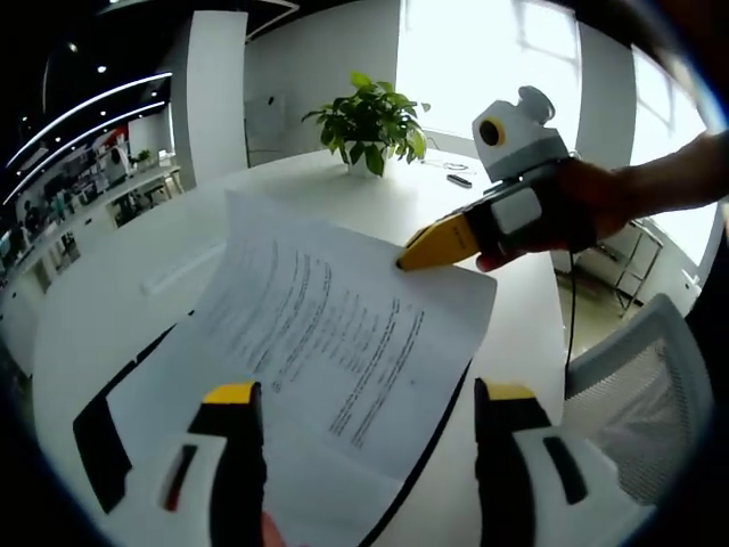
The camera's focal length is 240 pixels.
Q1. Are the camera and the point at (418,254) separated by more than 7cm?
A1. yes

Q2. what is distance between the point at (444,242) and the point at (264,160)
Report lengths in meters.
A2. roughly 3.610m

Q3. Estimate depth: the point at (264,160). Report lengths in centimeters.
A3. roughly 297.1cm

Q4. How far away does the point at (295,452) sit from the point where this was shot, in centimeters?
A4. roughly 14.3cm

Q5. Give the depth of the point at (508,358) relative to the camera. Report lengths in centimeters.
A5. roughly 22.9cm

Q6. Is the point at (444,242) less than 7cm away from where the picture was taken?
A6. no

